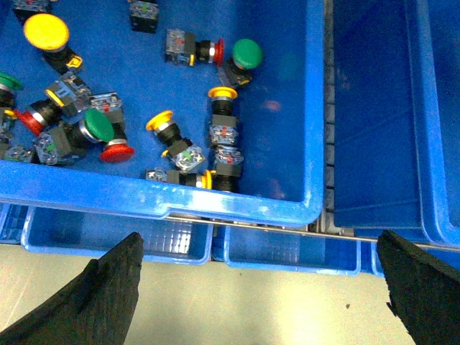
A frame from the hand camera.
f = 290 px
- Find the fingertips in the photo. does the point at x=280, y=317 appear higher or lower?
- Lower
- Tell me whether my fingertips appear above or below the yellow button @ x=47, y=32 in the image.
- Below
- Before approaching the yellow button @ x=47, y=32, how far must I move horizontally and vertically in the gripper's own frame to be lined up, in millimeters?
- 193 mm left; 52 mm up
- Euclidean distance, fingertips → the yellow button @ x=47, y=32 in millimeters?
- Roughly 316 mm
